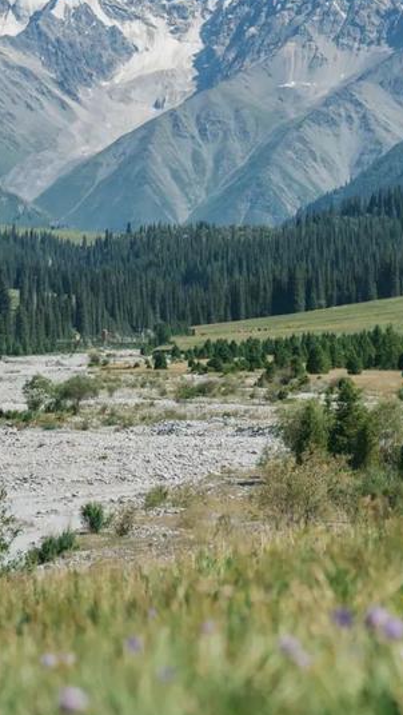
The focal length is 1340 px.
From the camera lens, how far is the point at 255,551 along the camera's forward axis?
1101cm

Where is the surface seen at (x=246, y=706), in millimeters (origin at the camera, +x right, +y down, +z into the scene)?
(155, 1214, 4831)

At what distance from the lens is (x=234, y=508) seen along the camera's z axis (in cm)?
4960

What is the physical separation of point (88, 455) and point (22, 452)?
426 cm

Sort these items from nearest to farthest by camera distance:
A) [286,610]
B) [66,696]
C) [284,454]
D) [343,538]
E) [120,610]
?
[66,696], [286,610], [120,610], [343,538], [284,454]

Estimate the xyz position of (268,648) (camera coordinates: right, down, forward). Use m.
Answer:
(0.27, 1.17, 5.56)

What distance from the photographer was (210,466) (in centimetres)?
6785

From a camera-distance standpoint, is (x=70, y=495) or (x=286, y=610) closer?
(x=286, y=610)

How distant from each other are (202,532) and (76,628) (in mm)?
7024

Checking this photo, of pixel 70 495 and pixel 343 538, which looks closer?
pixel 343 538

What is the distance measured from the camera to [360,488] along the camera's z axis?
150 feet

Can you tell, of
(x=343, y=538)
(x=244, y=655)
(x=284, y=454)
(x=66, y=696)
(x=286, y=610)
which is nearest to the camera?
(x=66, y=696)

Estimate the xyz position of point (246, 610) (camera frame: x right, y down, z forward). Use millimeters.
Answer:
(230, 1302, 7096)

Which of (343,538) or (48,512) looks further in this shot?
(48,512)

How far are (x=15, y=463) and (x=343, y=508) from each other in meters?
33.2

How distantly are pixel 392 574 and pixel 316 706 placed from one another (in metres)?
2.97

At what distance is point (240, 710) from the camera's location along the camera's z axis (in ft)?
15.7

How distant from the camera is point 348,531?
479 inches

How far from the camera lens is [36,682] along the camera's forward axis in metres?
5.48

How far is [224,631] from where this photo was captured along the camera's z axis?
630 cm

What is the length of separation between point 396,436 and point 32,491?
62.7 ft

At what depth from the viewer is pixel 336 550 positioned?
969 centimetres

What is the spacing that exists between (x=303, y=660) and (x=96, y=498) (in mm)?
52781
